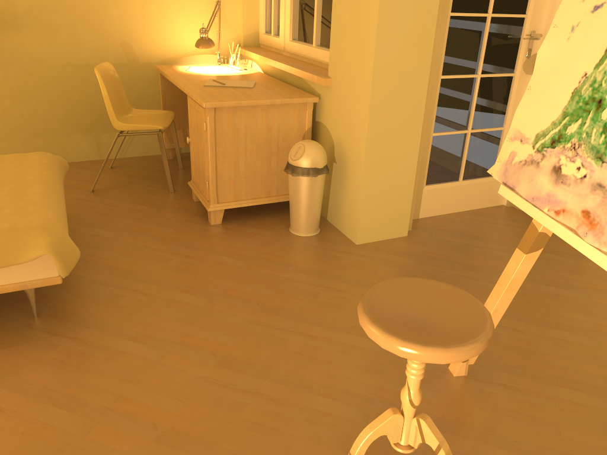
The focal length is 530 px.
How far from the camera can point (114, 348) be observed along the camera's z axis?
2.03 meters

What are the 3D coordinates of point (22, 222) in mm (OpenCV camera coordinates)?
(-1083, -19, 2028)

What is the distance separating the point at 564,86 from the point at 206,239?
1957 millimetres

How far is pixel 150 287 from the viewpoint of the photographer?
244 cm

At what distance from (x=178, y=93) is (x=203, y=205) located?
1.12 metres

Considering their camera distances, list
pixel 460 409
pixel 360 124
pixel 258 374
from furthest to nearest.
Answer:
1. pixel 360 124
2. pixel 258 374
3. pixel 460 409

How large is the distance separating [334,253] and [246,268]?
0.49 meters

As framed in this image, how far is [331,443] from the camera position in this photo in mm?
1647

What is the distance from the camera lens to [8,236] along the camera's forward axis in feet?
6.37

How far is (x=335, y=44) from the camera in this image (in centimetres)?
283

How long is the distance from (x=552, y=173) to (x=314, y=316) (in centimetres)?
115

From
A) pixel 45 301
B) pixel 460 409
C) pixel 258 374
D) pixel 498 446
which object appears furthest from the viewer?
pixel 45 301

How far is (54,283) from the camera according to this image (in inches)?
82.7

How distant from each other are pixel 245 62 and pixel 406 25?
1617 millimetres

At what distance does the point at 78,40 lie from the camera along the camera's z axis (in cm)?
372

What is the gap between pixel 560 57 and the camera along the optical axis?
156 cm

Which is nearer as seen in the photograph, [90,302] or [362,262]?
[90,302]

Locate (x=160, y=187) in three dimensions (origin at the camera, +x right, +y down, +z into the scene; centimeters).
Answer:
(-98, -28, 361)

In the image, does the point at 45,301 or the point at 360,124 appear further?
the point at 360,124

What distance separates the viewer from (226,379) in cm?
189

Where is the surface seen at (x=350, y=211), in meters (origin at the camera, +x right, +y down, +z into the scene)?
(0.26, -0.09, 2.94)

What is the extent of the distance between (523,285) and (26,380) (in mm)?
2208

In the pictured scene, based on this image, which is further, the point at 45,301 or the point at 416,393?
the point at 45,301
